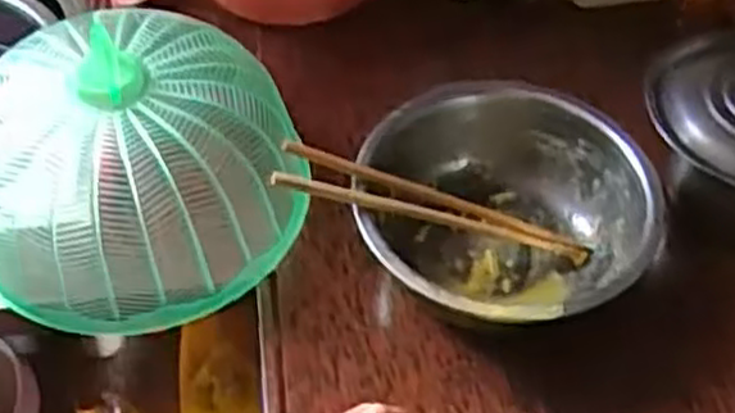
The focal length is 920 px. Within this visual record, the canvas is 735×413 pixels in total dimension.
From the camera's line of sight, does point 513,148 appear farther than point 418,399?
Yes

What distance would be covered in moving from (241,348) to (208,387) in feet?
0.219

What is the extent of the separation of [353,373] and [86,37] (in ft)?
0.995

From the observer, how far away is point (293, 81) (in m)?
0.837

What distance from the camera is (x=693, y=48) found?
0.666 m

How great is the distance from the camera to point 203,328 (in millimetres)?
1122

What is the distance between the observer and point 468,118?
27.29 inches

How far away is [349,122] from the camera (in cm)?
84.9

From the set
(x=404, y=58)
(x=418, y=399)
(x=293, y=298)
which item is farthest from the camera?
(x=404, y=58)

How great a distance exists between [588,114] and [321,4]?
0.316 meters

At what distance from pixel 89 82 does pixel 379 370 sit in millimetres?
268

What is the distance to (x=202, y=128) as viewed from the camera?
24.12 inches

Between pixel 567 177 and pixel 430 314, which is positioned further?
pixel 567 177

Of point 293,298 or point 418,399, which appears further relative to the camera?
point 293,298

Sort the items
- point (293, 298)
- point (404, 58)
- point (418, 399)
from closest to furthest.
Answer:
1. point (418, 399)
2. point (293, 298)
3. point (404, 58)

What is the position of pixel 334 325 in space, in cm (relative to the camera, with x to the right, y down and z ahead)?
(-2.2, 8.1, 63.0)

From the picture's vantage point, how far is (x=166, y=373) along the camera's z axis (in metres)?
1.535

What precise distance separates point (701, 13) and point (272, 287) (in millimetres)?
411

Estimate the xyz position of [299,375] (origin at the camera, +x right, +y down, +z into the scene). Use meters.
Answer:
(-0.045, 0.111, 0.610)

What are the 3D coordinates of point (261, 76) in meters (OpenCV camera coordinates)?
(-0.077, -0.095, 0.676)

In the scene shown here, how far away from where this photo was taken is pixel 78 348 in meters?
1.454

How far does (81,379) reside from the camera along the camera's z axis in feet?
4.819

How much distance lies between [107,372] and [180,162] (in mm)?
945
